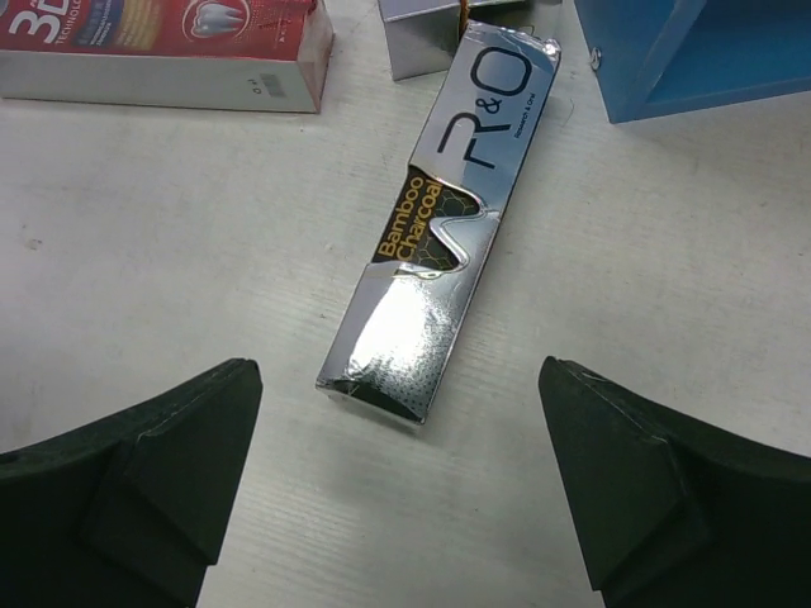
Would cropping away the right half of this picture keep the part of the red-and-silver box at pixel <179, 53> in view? Yes.
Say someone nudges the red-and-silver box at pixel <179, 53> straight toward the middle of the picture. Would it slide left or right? Right.
